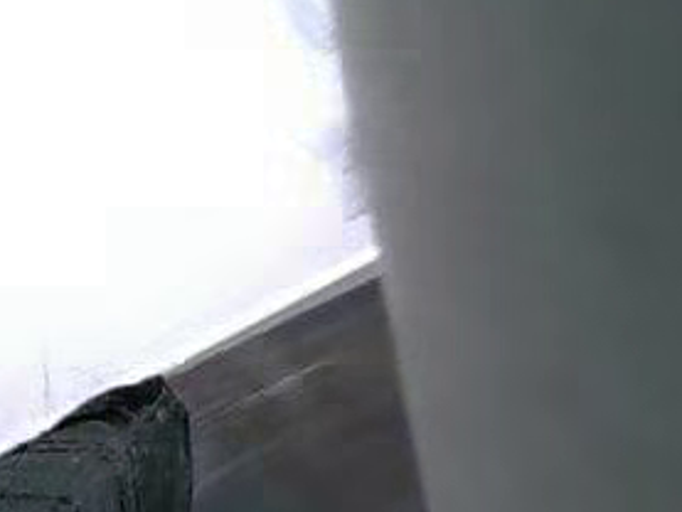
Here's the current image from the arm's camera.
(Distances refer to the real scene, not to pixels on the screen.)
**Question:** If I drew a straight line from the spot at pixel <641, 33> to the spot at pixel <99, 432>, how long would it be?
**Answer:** Approximately 6.7 centimeters.

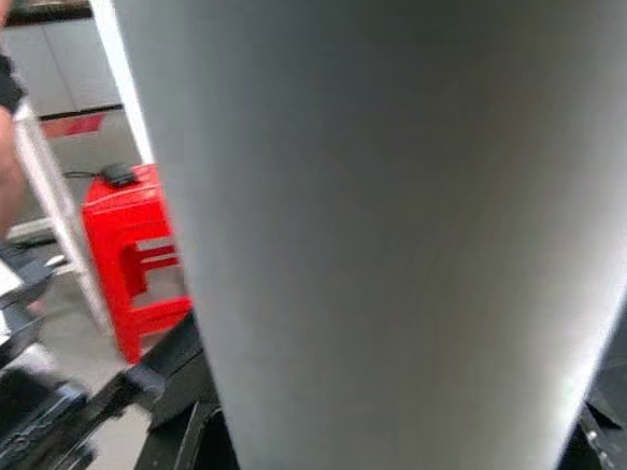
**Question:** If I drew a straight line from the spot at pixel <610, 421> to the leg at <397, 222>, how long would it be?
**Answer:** Approximately 5.1 centimeters.

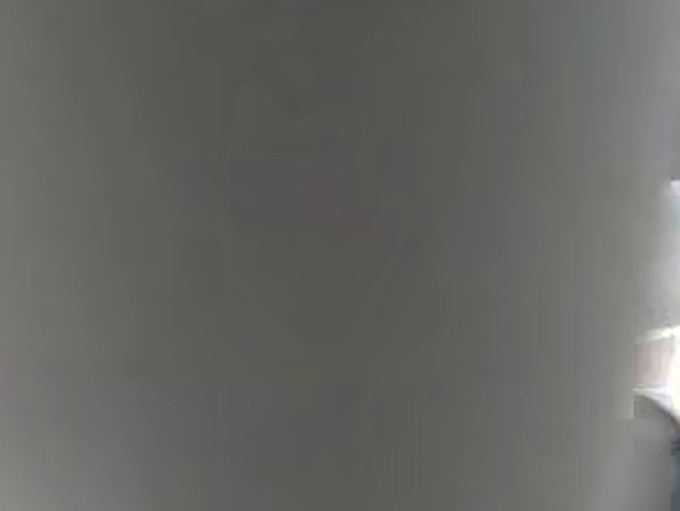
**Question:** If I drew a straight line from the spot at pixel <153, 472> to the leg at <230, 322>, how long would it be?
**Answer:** Approximately 0.9 centimeters.

